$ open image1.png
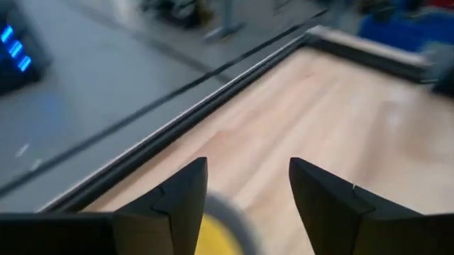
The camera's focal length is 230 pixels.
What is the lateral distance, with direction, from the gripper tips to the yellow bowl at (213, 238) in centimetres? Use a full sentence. The arm's lateral step to align the jaws with the yellow bowl at (213, 238) is 2.5 centimetres to the left.
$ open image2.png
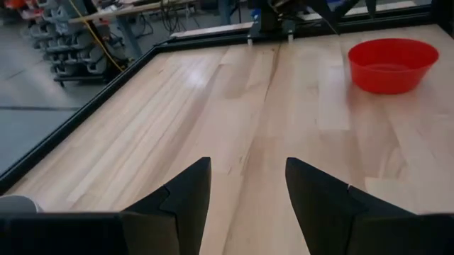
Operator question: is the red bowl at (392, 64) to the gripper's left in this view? No
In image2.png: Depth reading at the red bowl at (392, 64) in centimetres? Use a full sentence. The camera sees the red bowl at (392, 64) at a depth of 40.9 centimetres.
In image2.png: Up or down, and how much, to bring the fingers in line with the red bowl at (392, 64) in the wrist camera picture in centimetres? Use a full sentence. In the wrist camera image, the vertical offset of the red bowl at (392, 64) from the gripper's pointing line is 2.6 centimetres up.
